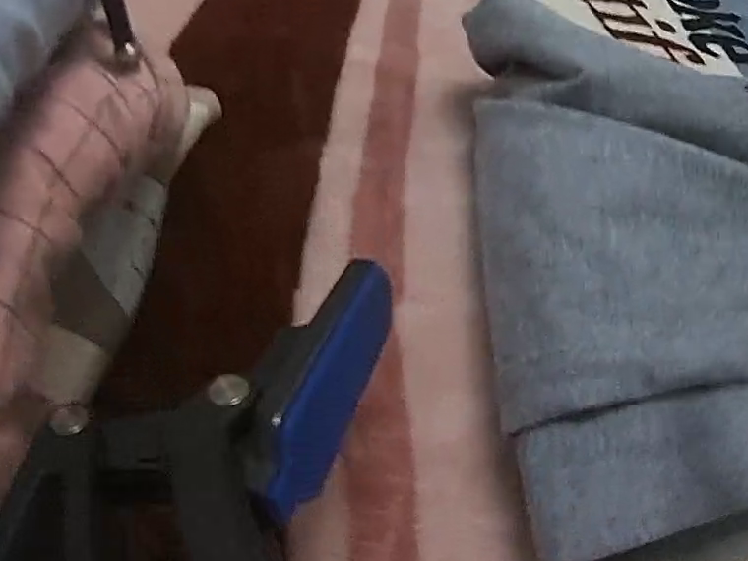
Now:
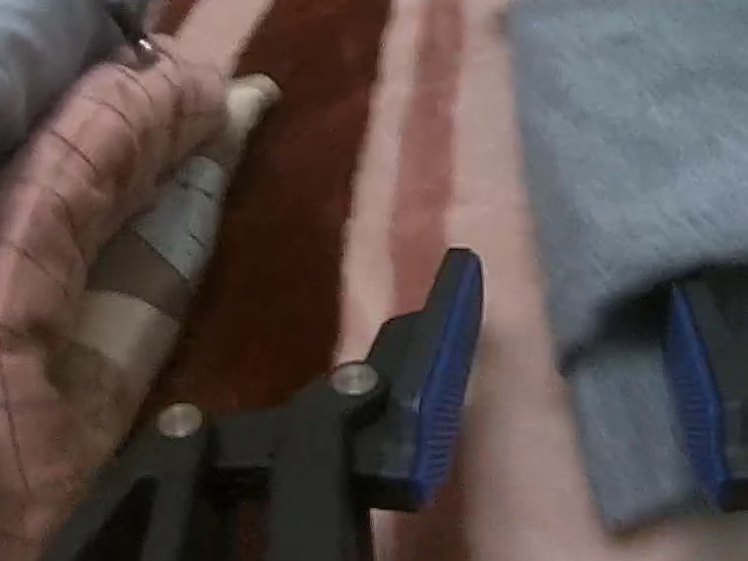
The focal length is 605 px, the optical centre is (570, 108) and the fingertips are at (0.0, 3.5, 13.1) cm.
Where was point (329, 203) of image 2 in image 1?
[277, 266]
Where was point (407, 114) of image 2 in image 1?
[358, 190]
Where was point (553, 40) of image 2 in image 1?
[528, 148]
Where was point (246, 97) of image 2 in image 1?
[194, 114]
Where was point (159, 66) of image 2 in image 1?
[140, 77]
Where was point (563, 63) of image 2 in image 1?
[538, 171]
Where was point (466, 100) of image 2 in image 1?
[414, 191]
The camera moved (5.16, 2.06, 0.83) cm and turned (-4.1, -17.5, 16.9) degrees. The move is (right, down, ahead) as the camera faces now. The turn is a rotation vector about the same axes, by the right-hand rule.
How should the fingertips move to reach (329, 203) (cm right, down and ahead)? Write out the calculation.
Same point in image 1: (277, 266)
Lens distortion: noticeable, but triangulation still works here
Without the rotation = (277, 266) rotated by (4.1, 17.5, -16.9) degrees = (527, 255)
Parallax in x = 527 − 329 = 198 px
Pixels from centre = 527 − 570 = -43 px
Depth = (focal length × move right − pixels from centre × move ahead) ÷ parallax = (605 × 5.16 − (-43) × 0.83) ÷ 198 = (3121.8 − (-35.69)) ÷ 198 = 3157.49 ÷ 198 = 15.9 cm
Right of the camera ≈ -6.8 cm
Down from the camera ≈ 2.7 cm
From the fingertips = (right, down, depth) − fingertips = (-6.8, 2.7, 15.9) − (0.0, 3.5, 13.1) = (-6.8, -0.8, 2.8) cm
Between the fingers? no
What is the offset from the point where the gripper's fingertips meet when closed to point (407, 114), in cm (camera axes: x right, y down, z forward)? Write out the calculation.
Same point in image 1: (358, 190)
Lens distortion: small
Without the rotation = (358, 190) rotated by (4.1, 17.5, -16.9) degrees = (574, 172)
Parallax in x = 574 − 407 = 167 px
Pixels from centre = 574 − 570 = 4 px
Depth = (focal length × move right − pixels from centre × move ahead) ÷ parallax = (605 × 5.16 − 4 × 0.83) ÷ 167 = (3121.8 − 3.32) ÷ 167 = 3118.48 ÷ 167 = 18.7 cm
Right of the camera ≈ -5.2 cm
Down from the camera ≈ 0.2 cm
From the fingertips = (right, down, depth) − fingertips = (-5.2, 0.2, 18.7) − (0.0, 3.5, 13.1) = (-5.2, -3.3, 5.6) cm
Between the fingers? no
